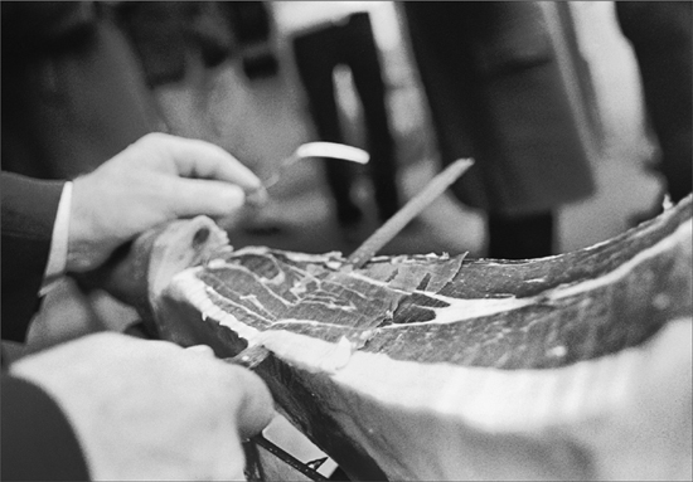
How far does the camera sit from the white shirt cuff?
72.2 centimetres
